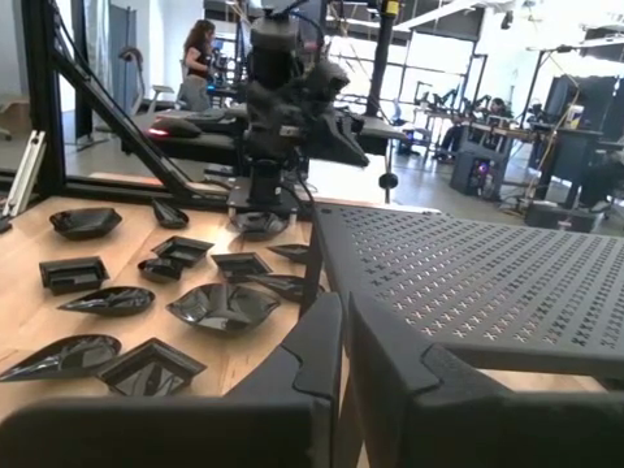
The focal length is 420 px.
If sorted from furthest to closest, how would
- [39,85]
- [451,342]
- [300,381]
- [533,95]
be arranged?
[533,95], [39,85], [451,342], [300,381]

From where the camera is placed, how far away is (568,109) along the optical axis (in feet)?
12.74

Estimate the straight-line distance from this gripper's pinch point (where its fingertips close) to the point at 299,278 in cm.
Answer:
41.5

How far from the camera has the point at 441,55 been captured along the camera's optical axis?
4.30m

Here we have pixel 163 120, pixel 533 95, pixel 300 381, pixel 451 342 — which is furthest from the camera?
pixel 533 95

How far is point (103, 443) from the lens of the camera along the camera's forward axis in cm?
3.5

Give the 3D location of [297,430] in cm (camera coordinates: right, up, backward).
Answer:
(-0.1, -1.6, -3.5)

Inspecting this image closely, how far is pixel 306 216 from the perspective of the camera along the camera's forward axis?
0.76m

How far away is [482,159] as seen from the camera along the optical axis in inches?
169.56

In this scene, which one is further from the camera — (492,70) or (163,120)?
(492,70)

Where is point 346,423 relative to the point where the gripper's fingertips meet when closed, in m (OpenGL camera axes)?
(0.009, -0.077, -0.105)

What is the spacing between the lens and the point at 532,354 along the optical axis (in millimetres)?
202

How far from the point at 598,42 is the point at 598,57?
0.17 m

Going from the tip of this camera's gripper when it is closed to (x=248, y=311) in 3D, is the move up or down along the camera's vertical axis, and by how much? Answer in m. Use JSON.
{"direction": "down", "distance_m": 0.055}

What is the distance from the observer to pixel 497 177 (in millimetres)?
4304

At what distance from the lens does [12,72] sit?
4.35 metres

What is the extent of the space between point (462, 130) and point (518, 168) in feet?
2.27

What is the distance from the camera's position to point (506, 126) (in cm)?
416.3

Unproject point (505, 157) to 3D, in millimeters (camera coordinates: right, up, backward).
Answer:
(1920, 755, -4219)

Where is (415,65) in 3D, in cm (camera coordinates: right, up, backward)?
(105.2, 171.4, -432.0)

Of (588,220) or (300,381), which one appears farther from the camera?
(588,220)

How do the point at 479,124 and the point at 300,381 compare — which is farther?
the point at 479,124

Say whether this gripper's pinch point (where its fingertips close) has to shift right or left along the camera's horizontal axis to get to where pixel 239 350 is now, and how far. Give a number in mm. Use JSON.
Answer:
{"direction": "left", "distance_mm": 76}

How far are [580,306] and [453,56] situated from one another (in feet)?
15.21

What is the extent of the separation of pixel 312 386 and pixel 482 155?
4.65 m

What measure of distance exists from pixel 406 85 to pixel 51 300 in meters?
4.44

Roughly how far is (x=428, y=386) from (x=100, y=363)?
342 millimetres
